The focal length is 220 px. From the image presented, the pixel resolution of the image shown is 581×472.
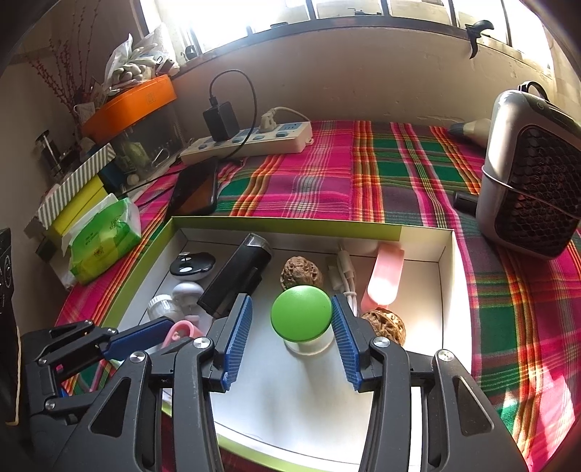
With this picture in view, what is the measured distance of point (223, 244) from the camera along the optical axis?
0.21 metres

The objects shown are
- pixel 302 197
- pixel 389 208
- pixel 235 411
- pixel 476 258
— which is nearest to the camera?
pixel 235 411

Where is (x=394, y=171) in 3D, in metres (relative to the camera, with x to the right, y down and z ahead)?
(0.126, -0.087, 0.235)

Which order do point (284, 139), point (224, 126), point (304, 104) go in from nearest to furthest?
point (284, 139) → point (224, 126) → point (304, 104)

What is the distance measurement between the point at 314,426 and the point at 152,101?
58.8cm

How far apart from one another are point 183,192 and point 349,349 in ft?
0.98

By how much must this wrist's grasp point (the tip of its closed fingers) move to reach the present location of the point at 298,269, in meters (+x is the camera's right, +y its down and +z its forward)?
(0.005, -0.021, 0.008)

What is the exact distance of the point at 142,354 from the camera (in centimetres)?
6.4

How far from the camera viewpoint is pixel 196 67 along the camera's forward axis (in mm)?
375

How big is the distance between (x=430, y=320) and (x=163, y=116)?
2.063ft

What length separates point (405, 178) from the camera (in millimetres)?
223

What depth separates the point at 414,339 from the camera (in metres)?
0.11

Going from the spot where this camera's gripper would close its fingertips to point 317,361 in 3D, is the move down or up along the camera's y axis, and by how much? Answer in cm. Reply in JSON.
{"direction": "down", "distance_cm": 3.5}

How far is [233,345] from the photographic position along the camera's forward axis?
8.1 cm

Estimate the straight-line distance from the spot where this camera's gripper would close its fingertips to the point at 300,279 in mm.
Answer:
17

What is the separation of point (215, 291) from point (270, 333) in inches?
1.80

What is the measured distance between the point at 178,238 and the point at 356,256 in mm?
171

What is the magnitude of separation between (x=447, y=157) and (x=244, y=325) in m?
0.32

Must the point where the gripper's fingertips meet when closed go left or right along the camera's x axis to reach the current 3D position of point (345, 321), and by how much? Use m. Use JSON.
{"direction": "right", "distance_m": 0.023}

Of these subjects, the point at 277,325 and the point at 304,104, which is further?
the point at 304,104

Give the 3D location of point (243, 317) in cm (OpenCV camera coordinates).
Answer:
(-2.1, 3.5, 10.0)

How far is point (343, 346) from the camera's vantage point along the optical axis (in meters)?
0.09

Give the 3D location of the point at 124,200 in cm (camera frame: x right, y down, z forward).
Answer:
(-22.6, -5.9, 24.3)

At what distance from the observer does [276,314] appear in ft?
0.38

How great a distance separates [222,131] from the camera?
1.138 ft

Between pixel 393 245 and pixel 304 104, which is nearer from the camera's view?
pixel 393 245

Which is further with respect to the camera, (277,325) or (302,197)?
(302,197)
